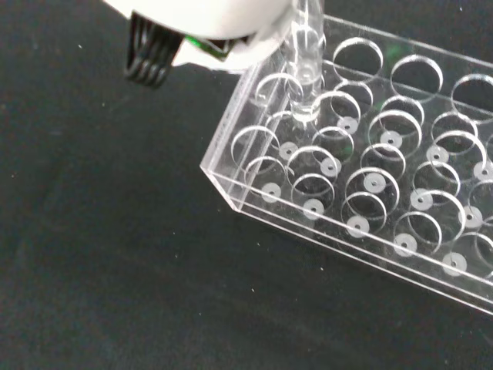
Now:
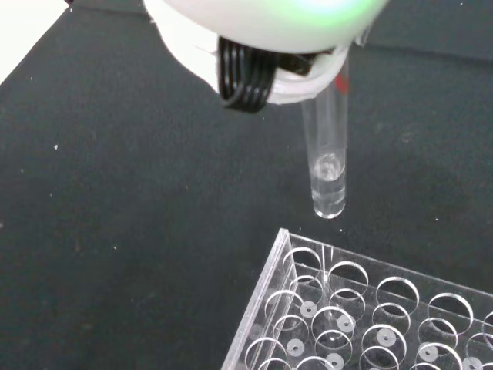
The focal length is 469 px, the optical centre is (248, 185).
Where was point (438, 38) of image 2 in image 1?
out of view
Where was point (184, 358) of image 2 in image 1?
[167, 164]
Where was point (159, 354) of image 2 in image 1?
[140, 159]
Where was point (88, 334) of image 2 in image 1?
[59, 138]
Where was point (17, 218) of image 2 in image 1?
out of view
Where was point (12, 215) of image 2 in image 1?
out of view
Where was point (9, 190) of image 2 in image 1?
out of view
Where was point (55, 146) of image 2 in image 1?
out of view
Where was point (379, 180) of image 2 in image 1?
out of view
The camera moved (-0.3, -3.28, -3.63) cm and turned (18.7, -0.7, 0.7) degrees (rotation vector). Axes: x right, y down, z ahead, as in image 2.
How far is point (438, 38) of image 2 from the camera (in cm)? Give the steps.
In image 1: out of view, so can't triangulate
Depth by eye ~ 41.6 cm
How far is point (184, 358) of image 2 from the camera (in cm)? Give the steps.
In image 1: (167, 164)
Lens distortion: small
Without the rotation = (167, 164) rotated by (-18.7, 0.7, -0.7) degrees = (171, 322)
Parallax in y = 322 - 358 = -36 px
Pixels from centre = 322 - 185 = 137 px
Depth = (focal length * move down - pixels from centre * move ahead) / parallax = (469 * (-3.28) - 137 * (-3.63)) / (-36) = (-1538.32 - (-497.31)) / (-36) = -1041.01 / (-36) = 28.9 cm
